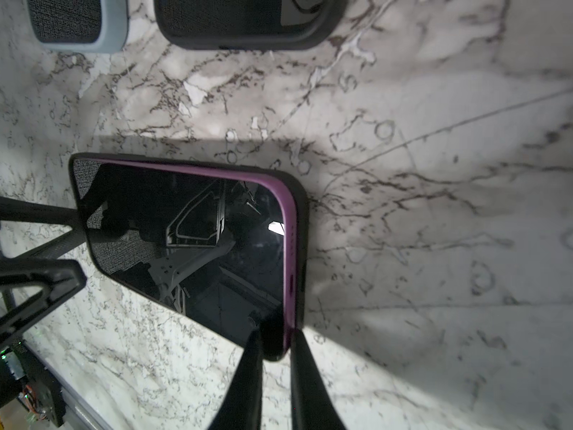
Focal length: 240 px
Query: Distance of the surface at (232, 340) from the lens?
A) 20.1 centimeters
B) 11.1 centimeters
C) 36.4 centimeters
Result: B)
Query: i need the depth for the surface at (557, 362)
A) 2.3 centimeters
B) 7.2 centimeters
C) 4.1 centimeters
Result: B)
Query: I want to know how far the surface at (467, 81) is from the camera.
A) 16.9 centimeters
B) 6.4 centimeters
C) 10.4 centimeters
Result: B)
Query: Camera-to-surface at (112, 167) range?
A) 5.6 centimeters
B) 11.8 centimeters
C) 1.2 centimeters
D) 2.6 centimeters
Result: B)
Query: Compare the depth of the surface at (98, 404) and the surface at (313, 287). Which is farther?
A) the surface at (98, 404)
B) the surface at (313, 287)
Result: A)
